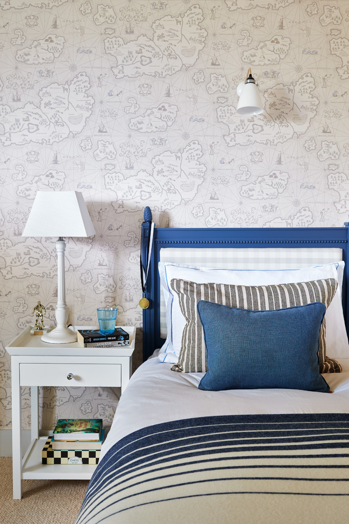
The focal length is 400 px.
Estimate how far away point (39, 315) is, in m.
2.125
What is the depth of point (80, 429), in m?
1.946
